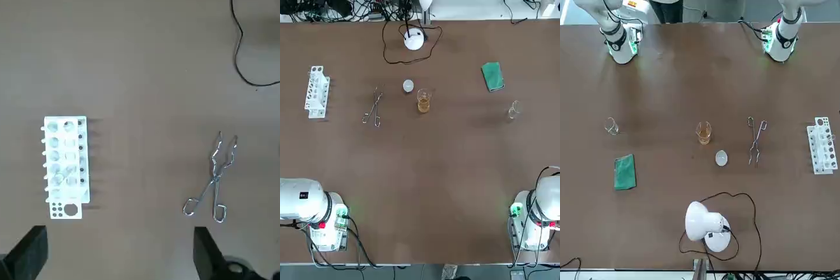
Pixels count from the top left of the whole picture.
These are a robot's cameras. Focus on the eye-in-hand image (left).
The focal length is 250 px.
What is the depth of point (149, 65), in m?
0.585
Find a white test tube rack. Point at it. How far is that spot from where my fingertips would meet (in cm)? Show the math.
Where the fingertips would meet: pixel (122, 230), depth: about 15.6 cm
White test tube rack: pixel (64, 167), depth: about 53.1 cm
Ahead = object depth - fingertip depth = 53.1 - 15.6 = 37.5 cm
Right of the fingertips: about -14.3 cm
Down from the fingertips: about -1.1 cm
Distance = sqrt(ahead^2 + right^2 + down^2) = sqrt(37.5^2 + (-14.3)^2 + (-1.1)^2) = 40.1 cm
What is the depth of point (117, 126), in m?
0.610
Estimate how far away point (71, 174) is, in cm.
53.4
